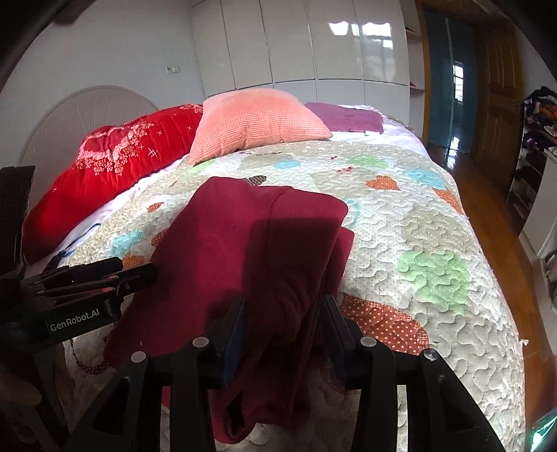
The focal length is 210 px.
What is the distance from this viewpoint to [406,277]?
197mm

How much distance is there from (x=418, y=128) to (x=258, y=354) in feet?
9.30

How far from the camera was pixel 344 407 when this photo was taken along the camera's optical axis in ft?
0.40

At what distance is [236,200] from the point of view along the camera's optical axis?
23.2cm

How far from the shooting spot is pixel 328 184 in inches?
14.40

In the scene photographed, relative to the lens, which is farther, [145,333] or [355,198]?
[355,198]

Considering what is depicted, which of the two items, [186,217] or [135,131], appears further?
[135,131]

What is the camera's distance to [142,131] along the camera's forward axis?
0.55 meters

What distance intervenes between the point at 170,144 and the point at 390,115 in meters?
1.90

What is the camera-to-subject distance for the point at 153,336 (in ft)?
0.45

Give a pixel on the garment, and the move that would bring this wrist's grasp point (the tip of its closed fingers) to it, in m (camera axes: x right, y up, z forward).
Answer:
(250, 250), offset (-0.025, 0.034, 0.047)

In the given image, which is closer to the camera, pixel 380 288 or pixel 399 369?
pixel 399 369

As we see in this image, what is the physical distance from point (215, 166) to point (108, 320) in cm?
49.5

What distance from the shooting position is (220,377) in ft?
0.20

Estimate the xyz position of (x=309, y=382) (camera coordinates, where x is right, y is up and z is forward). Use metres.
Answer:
(0.023, -0.106, 0.143)

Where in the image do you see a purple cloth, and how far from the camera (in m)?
(347,118), 0.686 m

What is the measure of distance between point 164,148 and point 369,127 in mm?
719

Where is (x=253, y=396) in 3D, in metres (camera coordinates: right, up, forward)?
(-0.015, -0.087, 0.102)

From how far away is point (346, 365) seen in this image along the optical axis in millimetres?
67
